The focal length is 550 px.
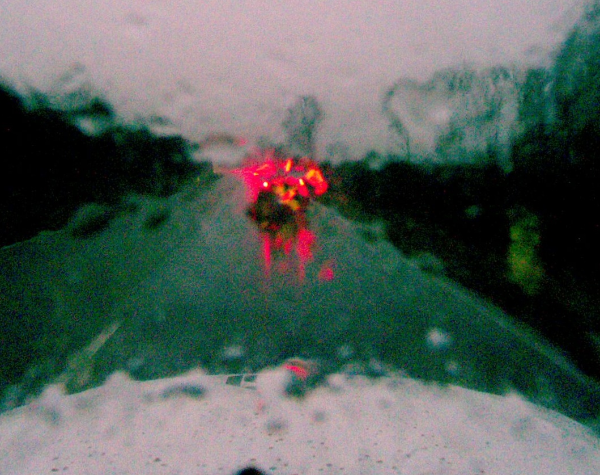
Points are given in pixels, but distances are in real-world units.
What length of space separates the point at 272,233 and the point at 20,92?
14.6 m

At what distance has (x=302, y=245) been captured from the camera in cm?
1701

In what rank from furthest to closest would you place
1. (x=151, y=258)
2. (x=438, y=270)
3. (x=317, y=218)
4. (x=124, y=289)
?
(x=317, y=218)
(x=151, y=258)
(x=438, y=270)
(x=124, y=289)

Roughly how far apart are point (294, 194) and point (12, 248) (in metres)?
8.27

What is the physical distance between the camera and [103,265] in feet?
28.7

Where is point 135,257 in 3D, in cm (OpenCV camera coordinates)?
(-291, 33, 955)

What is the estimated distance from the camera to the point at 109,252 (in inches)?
400

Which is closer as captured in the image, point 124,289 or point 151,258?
point 124,289

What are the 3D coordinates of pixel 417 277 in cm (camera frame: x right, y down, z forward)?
(163, 52, 804)

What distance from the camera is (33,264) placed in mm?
8888

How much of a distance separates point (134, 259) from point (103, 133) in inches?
1118

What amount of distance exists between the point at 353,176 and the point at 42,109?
24.0m

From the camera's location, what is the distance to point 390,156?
3553cm

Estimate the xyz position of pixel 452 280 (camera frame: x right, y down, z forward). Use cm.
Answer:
(211, 56, 803)

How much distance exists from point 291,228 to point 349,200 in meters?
6.69

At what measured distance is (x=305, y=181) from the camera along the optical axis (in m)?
17.0

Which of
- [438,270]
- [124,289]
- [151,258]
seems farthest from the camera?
[151,258]

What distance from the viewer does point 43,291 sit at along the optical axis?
6926 millimetres

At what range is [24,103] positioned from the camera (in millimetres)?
23060

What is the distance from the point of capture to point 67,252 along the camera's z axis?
34.3 ft

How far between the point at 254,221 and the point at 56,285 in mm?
9835

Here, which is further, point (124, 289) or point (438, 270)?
point (438, 270)
